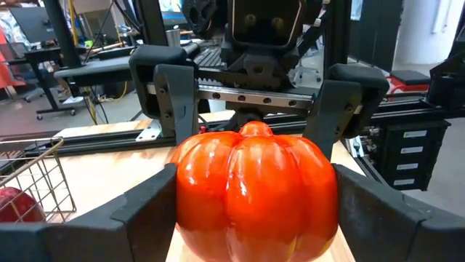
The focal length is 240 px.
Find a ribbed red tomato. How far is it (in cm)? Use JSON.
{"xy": [257, 185], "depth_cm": 8.1}
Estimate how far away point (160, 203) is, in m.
0.078
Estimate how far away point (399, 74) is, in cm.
234.3
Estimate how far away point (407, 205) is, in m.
0.067
